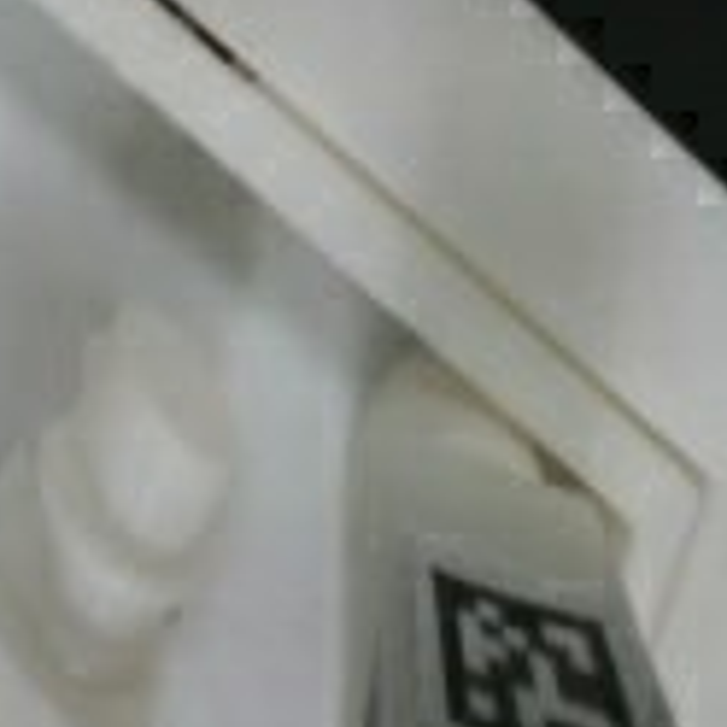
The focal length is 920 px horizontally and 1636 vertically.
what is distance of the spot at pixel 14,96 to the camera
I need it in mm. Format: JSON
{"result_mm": 142}
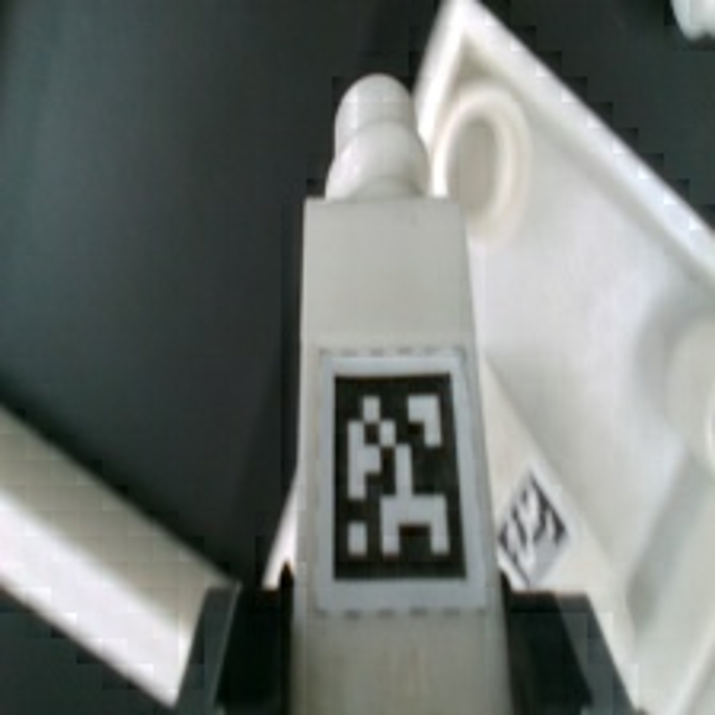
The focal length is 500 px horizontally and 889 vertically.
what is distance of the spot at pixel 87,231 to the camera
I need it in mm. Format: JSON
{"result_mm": 198}
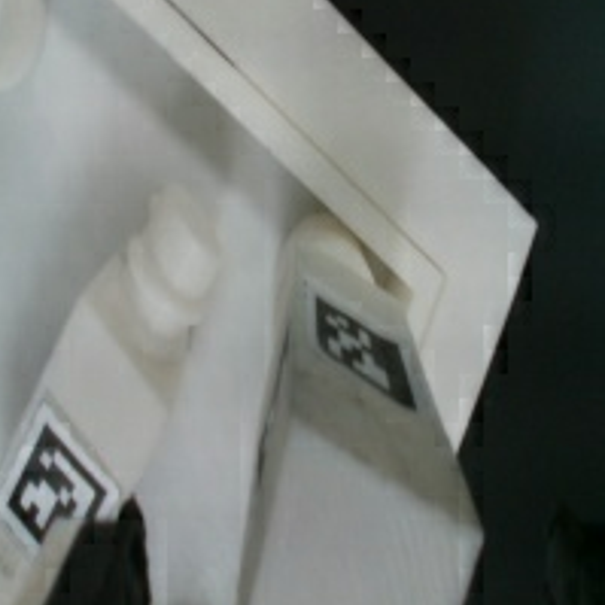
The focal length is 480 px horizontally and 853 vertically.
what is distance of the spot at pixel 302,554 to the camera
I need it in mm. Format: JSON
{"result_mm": 70}
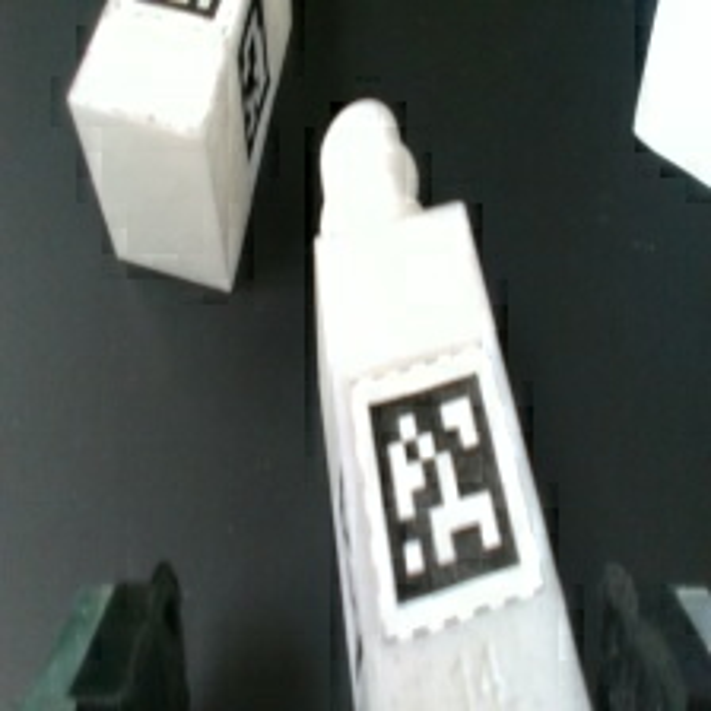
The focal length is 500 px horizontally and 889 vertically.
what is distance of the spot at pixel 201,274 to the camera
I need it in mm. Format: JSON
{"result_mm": 124}
